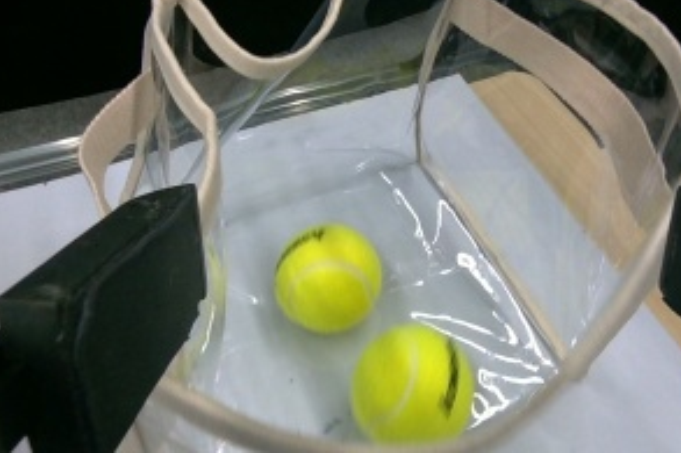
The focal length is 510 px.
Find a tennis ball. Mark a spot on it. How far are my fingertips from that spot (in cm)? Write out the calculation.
Where the fingertips would meet: pixel (429, 212), depth: about 11.2 cm
Tennis ball: pixel (331, 272), depth: about 30.5 cm
Ahead = object depth - fingertip depth = 30.5 - 11.2 = 19.3 cm
Right of the fingertips: about -4.4 cm
Down from the fingertips: about 5.1 cm
Straight-line distance = sqrt(ahead^2 + right^2 + down^2) = sqrt(19.3^2 + (-4.4)^2 + 5.1^2) = 20.4 cm
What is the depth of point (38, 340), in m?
0.06
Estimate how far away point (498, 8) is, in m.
0.29
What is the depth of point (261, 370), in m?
0.31
